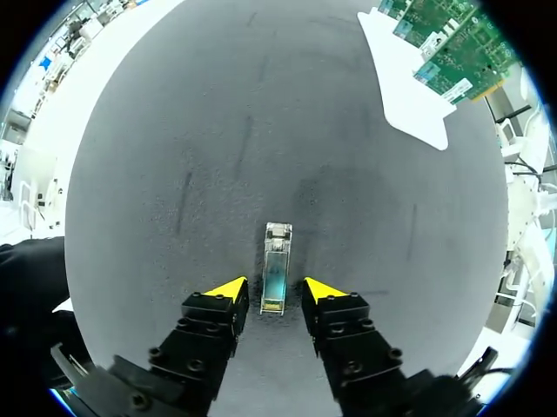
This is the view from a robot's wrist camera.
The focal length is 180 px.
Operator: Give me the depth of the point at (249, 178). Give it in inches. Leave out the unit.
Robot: 4.4
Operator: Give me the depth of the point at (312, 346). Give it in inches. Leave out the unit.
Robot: 4.2
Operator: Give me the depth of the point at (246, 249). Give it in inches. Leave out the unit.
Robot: 4.3
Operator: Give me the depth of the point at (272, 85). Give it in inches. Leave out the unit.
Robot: 4.6
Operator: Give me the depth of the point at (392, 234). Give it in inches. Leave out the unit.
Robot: 4.5
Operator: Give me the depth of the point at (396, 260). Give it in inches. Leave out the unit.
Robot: 4.5
